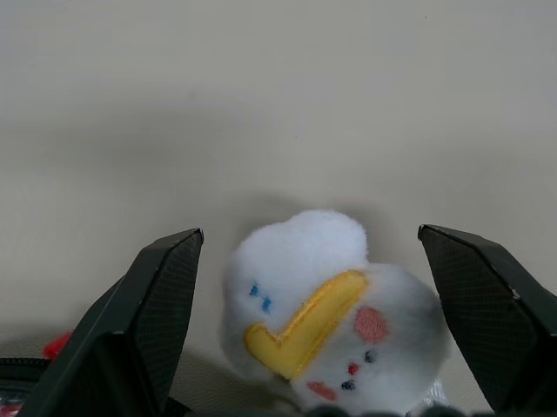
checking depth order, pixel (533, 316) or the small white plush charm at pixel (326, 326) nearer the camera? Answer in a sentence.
In this photo, of pixel (533, 316) and the small white plush charm at pixel (326, 326), the one closer to the camera is pixel (533, 316).
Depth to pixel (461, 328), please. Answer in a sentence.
As far as I can tell, pixel (461, 328) is 8.3 cm from the camera.
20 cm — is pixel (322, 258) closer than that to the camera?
Yes.
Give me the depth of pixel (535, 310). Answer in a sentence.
Pixel (535, 310) is at a depth of 6.0 cm.
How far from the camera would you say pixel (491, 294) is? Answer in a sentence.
Pixel (491, 294) is at a depth of 7.0 cm.
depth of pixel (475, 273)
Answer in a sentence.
The estimated depth of pixel (475, 273) from the camera is 7.6 cm.
